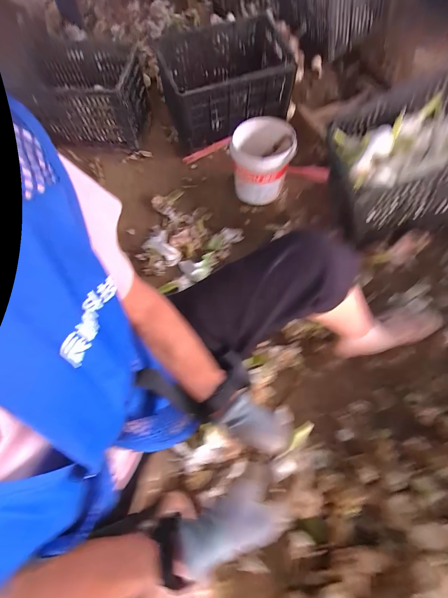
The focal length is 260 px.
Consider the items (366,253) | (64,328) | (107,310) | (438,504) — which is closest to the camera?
(64,328)

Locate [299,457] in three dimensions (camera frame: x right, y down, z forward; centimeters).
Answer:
(17.2, 35.9, 58.6)

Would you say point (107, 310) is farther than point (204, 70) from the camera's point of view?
No

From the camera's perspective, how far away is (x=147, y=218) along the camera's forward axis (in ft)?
3.098

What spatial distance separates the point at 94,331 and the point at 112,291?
0.045m

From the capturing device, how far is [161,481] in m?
0.558

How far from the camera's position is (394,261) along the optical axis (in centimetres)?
73.9

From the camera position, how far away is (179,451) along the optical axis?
56.2 centimetres

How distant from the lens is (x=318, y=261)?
1.090ft

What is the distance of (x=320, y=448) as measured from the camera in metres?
0.587

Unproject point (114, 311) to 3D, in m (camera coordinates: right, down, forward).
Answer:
(-0.110, 0.012, 0.258)

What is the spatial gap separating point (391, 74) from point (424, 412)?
128.2 cm

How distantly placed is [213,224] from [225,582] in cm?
92.2

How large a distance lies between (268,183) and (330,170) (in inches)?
12.35

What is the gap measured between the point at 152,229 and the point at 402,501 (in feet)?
3.075

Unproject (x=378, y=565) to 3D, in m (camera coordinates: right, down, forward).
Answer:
(0.274, 0.474, 0.458)

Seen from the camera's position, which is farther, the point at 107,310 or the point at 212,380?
the point at 212,380

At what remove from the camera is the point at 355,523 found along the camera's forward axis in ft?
1.698

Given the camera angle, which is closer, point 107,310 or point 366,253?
point 107,310

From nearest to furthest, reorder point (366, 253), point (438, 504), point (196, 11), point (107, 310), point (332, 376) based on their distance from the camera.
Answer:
point (107, 310)
point (438, 504)
point (332, 376)
point (366, 253)
point (196, 11)

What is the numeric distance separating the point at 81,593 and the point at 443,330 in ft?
2.560

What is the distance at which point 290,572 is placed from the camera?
1.654 feet

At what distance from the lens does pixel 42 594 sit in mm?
248
